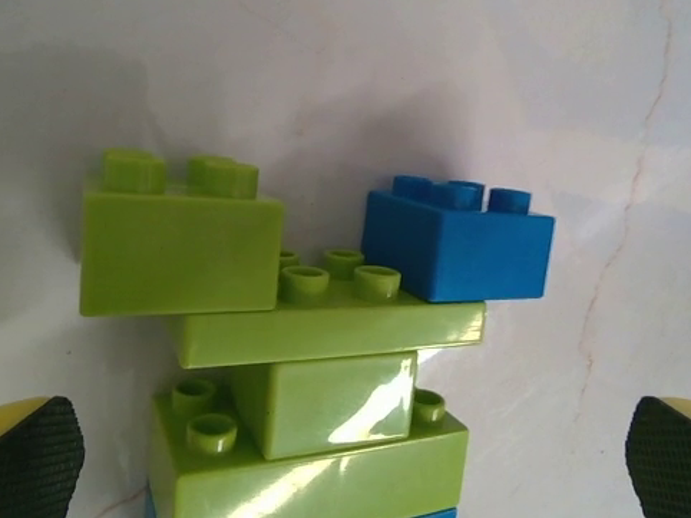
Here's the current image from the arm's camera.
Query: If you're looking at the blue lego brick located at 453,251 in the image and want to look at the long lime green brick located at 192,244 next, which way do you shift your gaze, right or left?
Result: left
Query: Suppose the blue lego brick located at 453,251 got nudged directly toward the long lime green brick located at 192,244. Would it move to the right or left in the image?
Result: left
